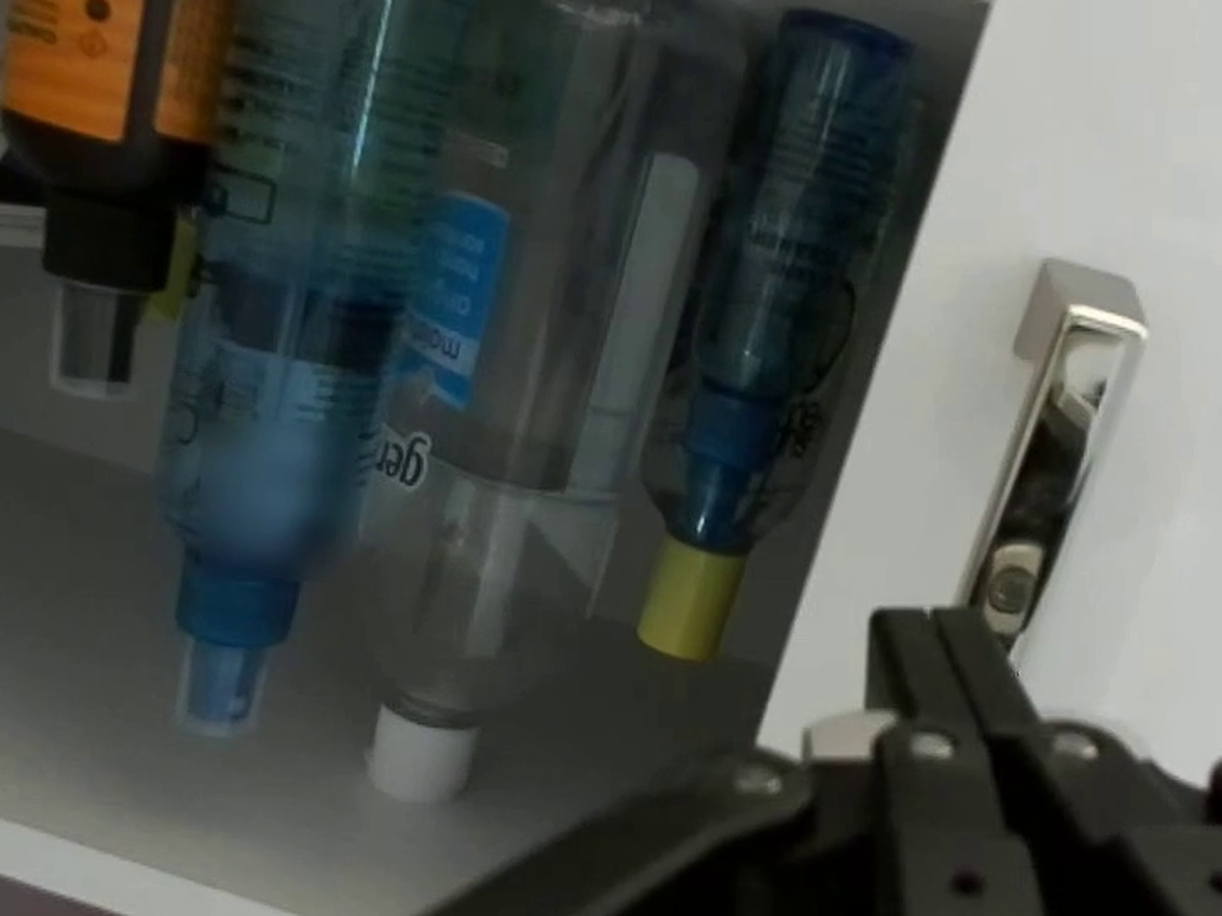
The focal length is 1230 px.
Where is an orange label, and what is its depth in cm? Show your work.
Location: (93, 34)
Endpoints: (9, 24), (138, 45)
Apparent size = sqrt((138 - 9)^2 + (45 - 24)^2) = 131 px
Physical size ≈ 2.7 cm
Distance from the camera = focal length * physical size / apparent size = 1230 * 2.7 / 131 = 25.4 cm
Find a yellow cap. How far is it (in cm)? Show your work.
Location: (698, 575)
Endpoints: (649, 588), (728, 612)
Apparent size = sqrt((728 - 649)^2 + (612 - 588)^2) = 83 px
Physical size ≈ 2.4 cm
Distance from the camera = focal length * physical size / apparent size = 1230 * 2.4 / 83 = 35.6 cm
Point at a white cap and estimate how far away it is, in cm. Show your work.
Location: (422, 757)
Endpoints: (371, 747), (467, 772)
Apparent size = sqrt((467 - 371)^2 + (772 - 747)^2) = 99 px
Physical size ≈ 2.9 cm
Distance from the camera = focal length * physical size / apparent size = 1230 * 2.9 / 99 = 36.0 cm
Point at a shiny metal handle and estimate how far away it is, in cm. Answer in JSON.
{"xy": [1086, 331], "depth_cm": 18.0}
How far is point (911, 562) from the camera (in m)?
0.221
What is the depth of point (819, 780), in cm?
12.8
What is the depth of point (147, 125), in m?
0.258
